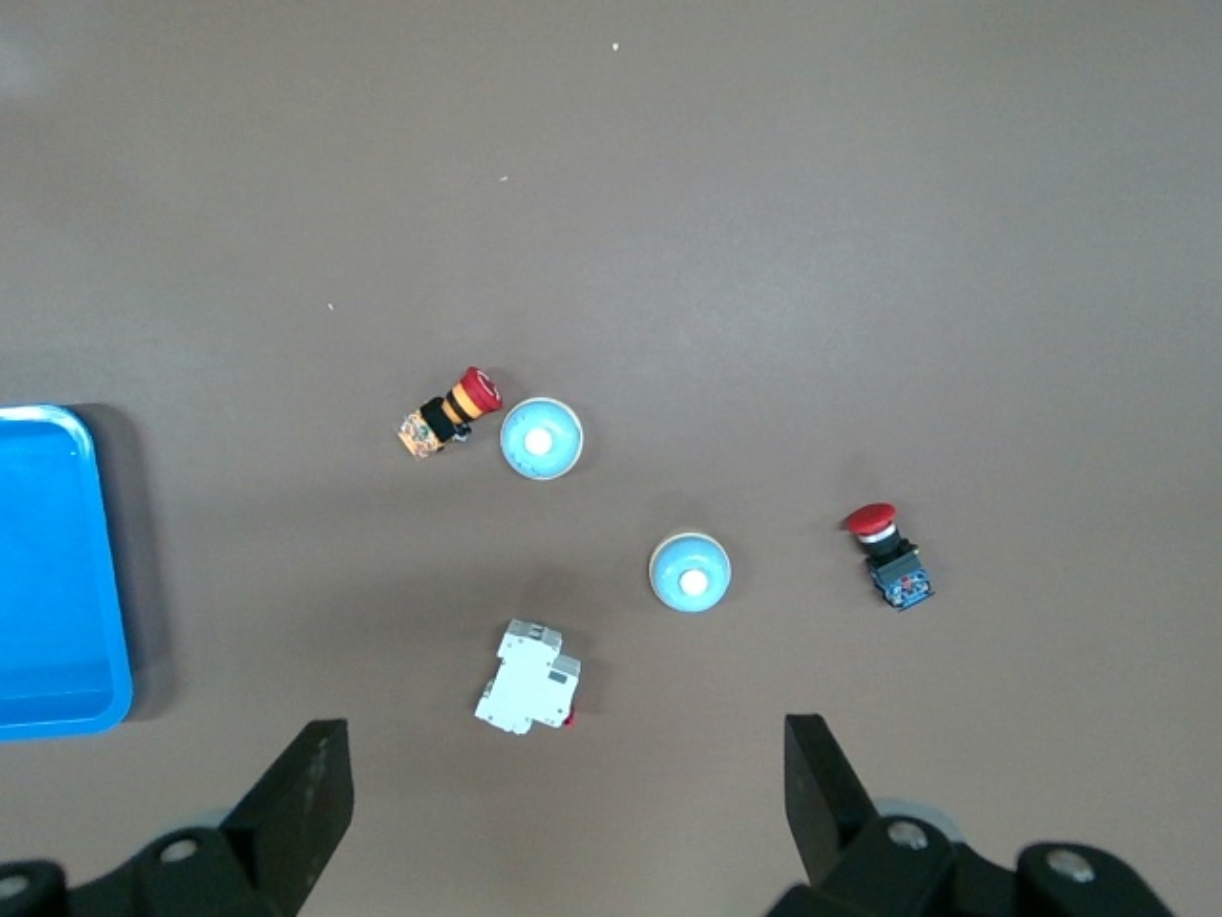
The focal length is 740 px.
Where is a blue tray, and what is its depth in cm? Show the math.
Position in the image: (65, 673)
Edge pixels: (65, 411), (65, 734)
Span in pixels = 734 − 411 = 323 px
True span ≈ 25.6 cm
Distance = focal length × true span ÷ span in pixels = 740 × 25.6 ÷ 323 = 58.7 cm
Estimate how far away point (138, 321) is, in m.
0.576
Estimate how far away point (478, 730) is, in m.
0.610
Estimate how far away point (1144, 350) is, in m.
0.564
